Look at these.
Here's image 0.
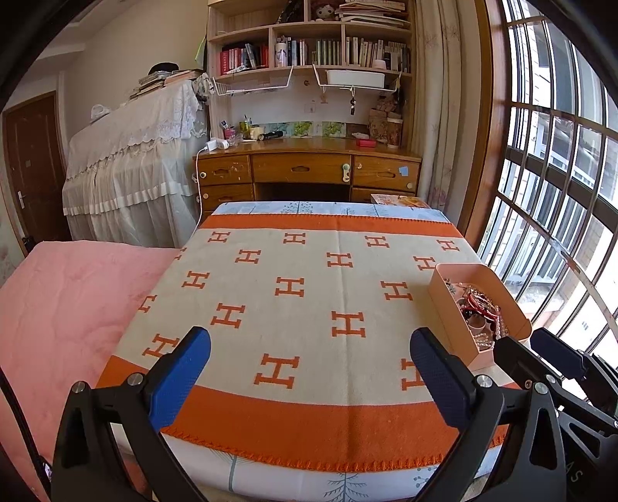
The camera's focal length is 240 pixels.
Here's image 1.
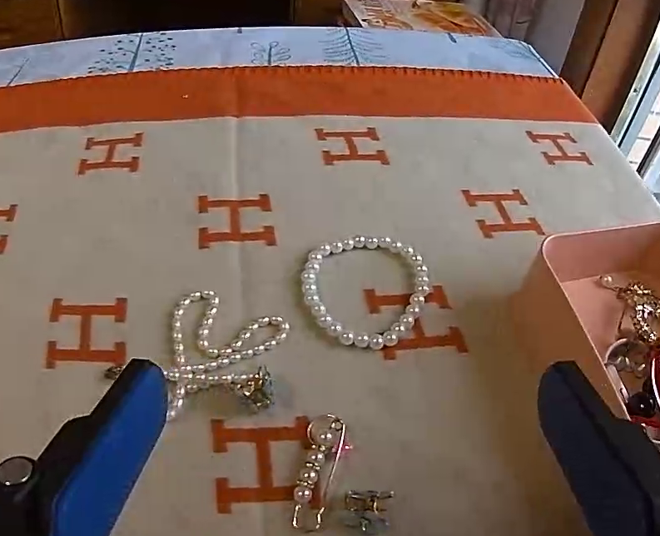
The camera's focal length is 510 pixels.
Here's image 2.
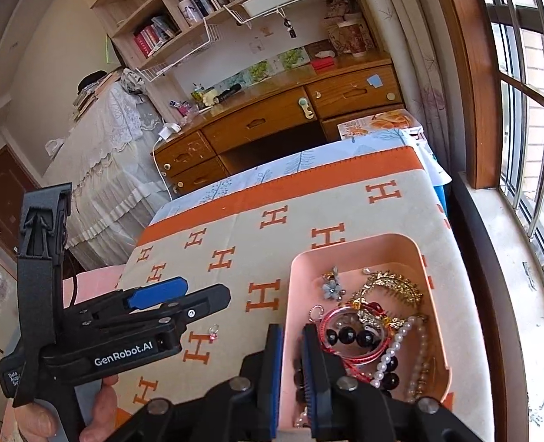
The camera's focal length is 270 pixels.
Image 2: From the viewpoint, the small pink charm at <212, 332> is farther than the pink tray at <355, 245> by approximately 53 mm.
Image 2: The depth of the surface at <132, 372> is 323 mm.
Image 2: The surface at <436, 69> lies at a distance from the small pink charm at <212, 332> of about 980 mm.
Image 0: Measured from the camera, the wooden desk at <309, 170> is 1090 mm away.
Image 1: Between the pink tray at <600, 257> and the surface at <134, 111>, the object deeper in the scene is the surface at <134, 111>.
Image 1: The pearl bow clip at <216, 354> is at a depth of 245 mm.
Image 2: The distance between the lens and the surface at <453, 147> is 826 mm.
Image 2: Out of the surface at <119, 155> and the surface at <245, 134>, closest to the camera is the surface at <245, 134>.
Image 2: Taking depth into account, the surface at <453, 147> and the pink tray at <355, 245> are 894 mm apart.
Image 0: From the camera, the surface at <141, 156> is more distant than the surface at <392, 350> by 764 mm.
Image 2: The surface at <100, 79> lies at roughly 1240 mm from the camera.
